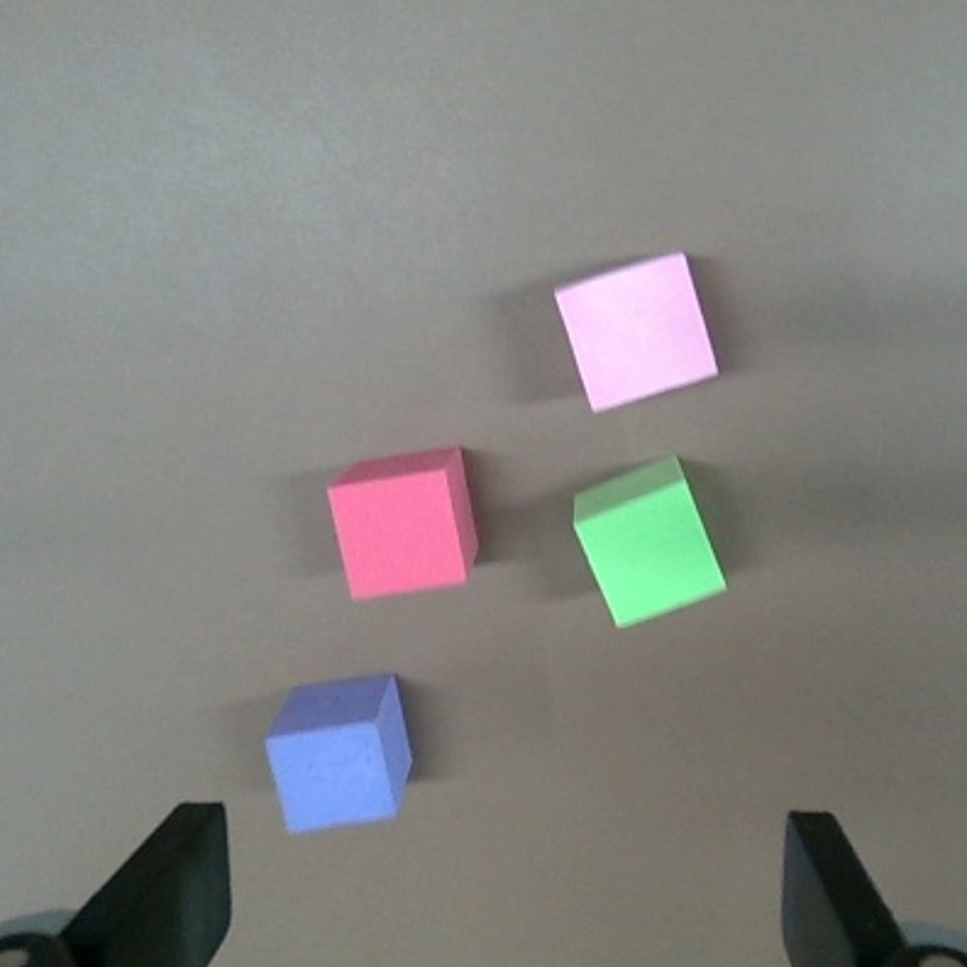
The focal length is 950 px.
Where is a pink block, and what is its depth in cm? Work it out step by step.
Location: (633, 318)
Edges: (618, 269), (656, 393)
Apparent size = sqrt((656 - 618)^2 + (393 - 269)^2) = 130 px
Real size ≈ 6.1 cm
Depth = focal length * real size / apparent size = 950 * 6.1 / 130 = 44.6 cm
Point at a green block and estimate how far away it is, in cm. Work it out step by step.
Location: (638, 521)
Edges: (591, 564), (703, 521)
Apparent size = sqrt((703 - 591)^2 + (564 - 521)^2) = 120 px
Real size ≈ 6.0 cm
Depth = focal length * real size / apparent size = 950 * 6.0 / 120 = 47.5 cm
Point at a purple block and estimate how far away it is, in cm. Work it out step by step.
Location: (340, 753)
Edges: (327, 684), (351, 824)
Apparent size = sqrt((351 - 327)^2 + (824 - 684)^2) = 142 px
Real size ≈ 7.9 cm
Depth = focal length * real size / apparent size = 950 * 7.9 / 142 = 52.9 cm
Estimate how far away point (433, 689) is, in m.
0.563
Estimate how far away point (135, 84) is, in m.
0.475
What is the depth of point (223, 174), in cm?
48.7
